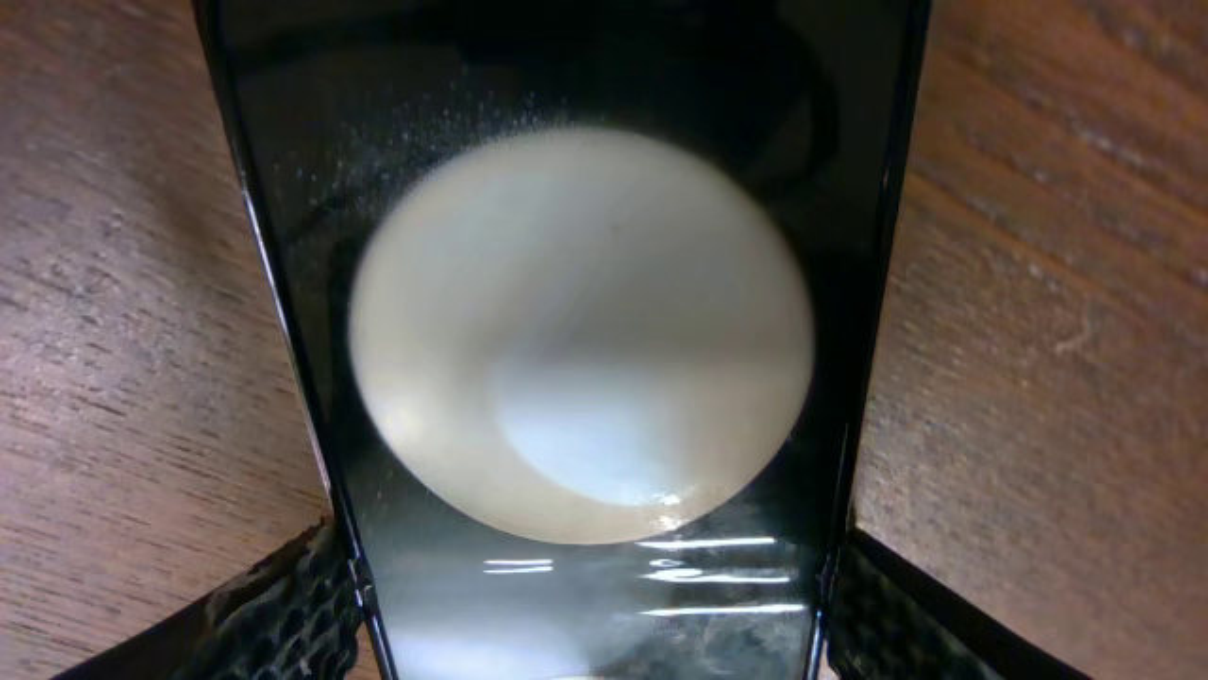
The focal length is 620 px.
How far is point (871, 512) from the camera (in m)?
0.095
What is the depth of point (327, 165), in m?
0.071
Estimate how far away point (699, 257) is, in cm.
7.0
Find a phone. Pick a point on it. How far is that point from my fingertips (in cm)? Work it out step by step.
Where the fingertips would meet: pixel (598, 558), depth ≈ 9.5 cm
Phone: pixel (367, 85), depth ≈ 6.7 cm
Ahead = object depth - fingertip depth = 6.7 - 9.5 = -2.8 cm
Right of the fingertips ≈ -2.5 cm
Down from the fingertips ≈ -6.2 cm
Distance = sqrt(ahead^2 + right^2 + down^2) = sqrt((-2.8)^2 + (-2.5)^2 + (-6.2)^2) = 7.2 cm
